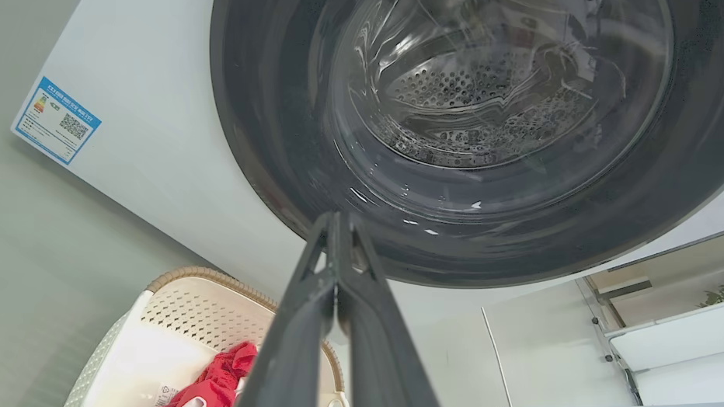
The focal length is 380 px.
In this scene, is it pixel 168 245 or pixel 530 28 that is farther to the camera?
pixel 168 245

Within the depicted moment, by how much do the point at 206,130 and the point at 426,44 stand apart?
251mm

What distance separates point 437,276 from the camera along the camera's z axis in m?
0.513

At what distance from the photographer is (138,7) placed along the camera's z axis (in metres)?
0.331

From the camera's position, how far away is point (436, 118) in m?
0.435

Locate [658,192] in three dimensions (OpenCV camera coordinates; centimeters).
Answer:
(30.1, -1.1, 40.0)

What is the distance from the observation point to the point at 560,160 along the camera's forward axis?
0.429 metres

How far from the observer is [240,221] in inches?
20.38

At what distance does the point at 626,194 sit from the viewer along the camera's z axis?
41.3cm

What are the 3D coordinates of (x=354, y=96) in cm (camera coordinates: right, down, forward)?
(-0.8, -11.1, 39.9)

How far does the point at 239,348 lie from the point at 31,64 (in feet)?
1.561

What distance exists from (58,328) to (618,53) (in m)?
0.637

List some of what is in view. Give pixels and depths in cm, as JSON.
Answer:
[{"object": "basket", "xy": [176, 327], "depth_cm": 47.3}]

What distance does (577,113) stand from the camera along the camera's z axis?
401 mm

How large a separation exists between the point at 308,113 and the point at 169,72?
147 mm

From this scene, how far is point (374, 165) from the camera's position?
442mm

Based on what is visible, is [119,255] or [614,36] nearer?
[614,36]
